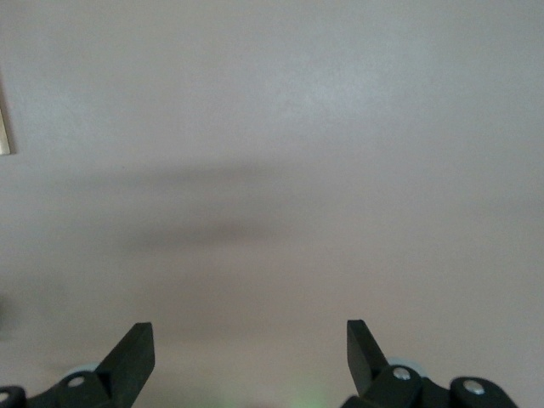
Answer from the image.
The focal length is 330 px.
Q: Nearer to camera: the spot at pixel (382, 42), or the spot at pixel (112, 297)? Tell me briefly.
A: Should be the spot at pixel (382, 42).
Q: How much distance lies between the spot at pixel (386, 165) and the spot at pixel (30, 91), point to point? Tell me briefly.
A: Roughly 0.593 m.
Q: Find the distance between the spot at pixel (30, 91) and the camera. Tell me briefly.
A: Close to 0.526 m.
Q: If I'm looking through this camera, how far away is the spot at pixel (118, 14)? Tell me briefly.
A: It's about 0.498 m away.
Q: How far do you reckon the spot at pixel (118, 14) is from the spot at pixel (314, 140)? Tell me briefly.
A: Somewhere around 0.358 m.
Q: Not the pixel distance, the real one: how far is the spot at pixel (112, 297) from the spot at pixel (382, 42)? Tell me briefly.
A: Looks like 0.641 m.
